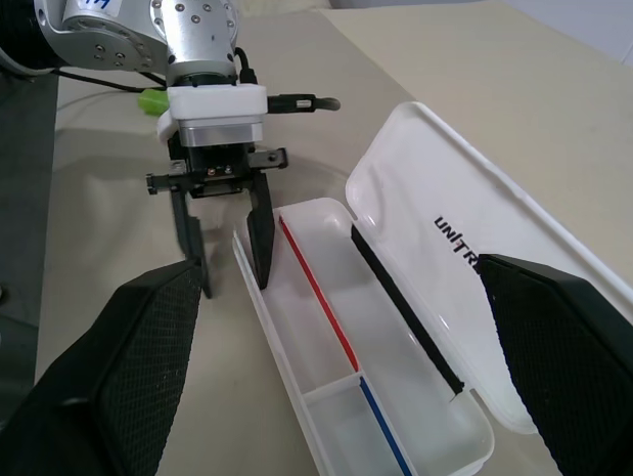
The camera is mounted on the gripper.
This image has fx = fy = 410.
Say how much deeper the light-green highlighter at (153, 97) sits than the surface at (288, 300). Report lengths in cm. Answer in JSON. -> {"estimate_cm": 13.5}
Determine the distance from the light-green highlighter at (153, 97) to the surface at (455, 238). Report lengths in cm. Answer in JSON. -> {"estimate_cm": 33.1}
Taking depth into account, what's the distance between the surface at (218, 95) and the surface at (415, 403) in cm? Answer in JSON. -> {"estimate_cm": 19.2}
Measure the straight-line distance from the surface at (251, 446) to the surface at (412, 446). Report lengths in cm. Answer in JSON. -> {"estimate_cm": 8.2}
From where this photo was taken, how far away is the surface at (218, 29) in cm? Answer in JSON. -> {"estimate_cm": 24.4}
